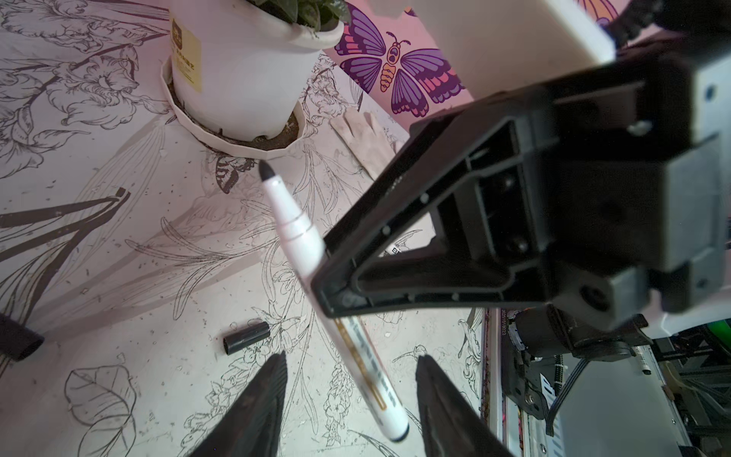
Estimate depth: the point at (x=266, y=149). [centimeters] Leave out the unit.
31.6
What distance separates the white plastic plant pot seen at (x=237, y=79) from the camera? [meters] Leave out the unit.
0.241
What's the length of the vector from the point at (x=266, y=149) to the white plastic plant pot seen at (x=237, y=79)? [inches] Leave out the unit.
3.4
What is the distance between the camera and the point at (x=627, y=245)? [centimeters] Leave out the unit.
6.9
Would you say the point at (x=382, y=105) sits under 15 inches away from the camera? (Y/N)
N
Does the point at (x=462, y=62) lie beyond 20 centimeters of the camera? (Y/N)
N
